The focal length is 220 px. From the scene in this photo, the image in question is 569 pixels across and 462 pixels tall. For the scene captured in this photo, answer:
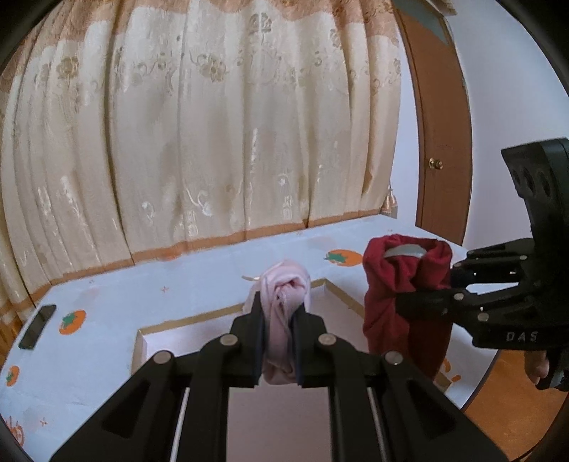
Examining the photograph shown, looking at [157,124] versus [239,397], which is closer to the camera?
[239,397]

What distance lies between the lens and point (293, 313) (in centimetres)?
9.8

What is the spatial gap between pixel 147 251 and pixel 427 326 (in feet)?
1.909

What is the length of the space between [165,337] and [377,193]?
0.737 meters

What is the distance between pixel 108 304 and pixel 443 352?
1.726ft

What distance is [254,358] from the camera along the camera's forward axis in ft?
0.241

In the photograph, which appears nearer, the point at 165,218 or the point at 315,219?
the point at 165,218

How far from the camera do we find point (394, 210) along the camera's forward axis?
77.0cm

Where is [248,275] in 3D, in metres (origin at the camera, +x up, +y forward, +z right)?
(-0.065, 0.431, -0.059)

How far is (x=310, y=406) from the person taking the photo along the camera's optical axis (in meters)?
0.175

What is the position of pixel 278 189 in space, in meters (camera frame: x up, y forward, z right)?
(0.141, 0.562, 0.002)

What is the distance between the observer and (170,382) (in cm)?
5.7

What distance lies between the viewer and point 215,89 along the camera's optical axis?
0.407 metres

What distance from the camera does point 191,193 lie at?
0.478 metres

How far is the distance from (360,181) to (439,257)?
1.940ft

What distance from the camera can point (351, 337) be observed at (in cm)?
25.6

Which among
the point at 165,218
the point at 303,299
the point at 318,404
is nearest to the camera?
the point at 303,299

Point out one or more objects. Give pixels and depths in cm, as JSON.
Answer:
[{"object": "cream curtain", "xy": [213, 124], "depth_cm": 44.2}, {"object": "pink underwear roll", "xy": [285, 299], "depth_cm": 9.7}]
